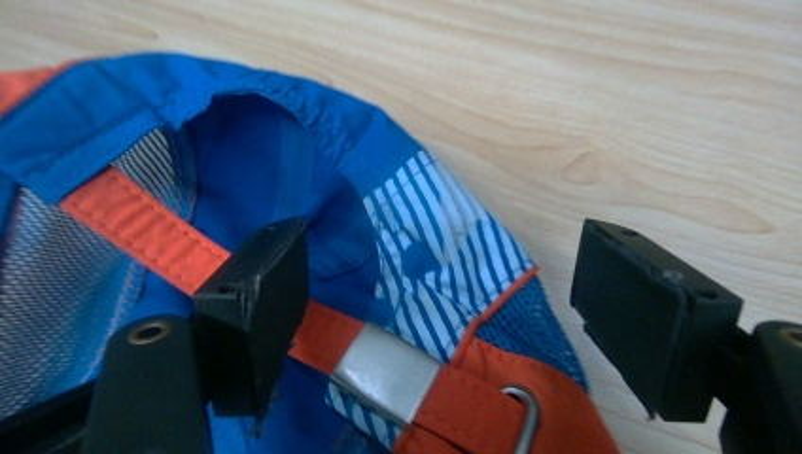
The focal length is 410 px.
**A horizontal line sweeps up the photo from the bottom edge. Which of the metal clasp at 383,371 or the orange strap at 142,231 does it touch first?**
The metal clasp

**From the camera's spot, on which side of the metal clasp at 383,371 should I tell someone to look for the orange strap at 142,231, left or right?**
Left

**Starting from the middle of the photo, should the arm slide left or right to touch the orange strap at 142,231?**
Left

